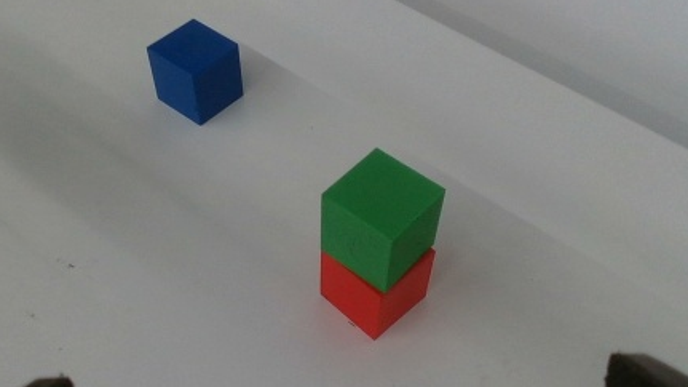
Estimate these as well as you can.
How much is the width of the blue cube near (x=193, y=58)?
0.073 m.
